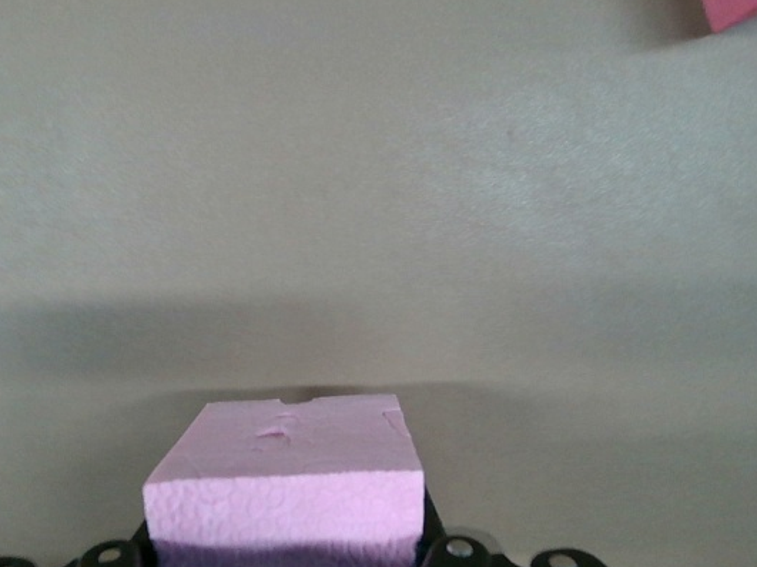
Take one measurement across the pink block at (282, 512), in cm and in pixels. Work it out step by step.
Actual size ≈ 5.8 cm
Edge pixels: (146, 512), (422, 512)
Size in pixels = 422 - 146 = 276 px
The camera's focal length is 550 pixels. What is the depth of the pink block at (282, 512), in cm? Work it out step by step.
Depth = focal length * actual size / size in pixels = 550 * 5.8 / 276 = 11.6 cm
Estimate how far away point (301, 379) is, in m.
0.22
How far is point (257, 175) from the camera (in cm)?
21.2
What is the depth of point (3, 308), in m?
0.22
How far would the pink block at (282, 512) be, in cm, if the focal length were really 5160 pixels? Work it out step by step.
Depth = focal length * actual size / size in pixels = 5160 * 5.8 / 276 = 108.4 cm
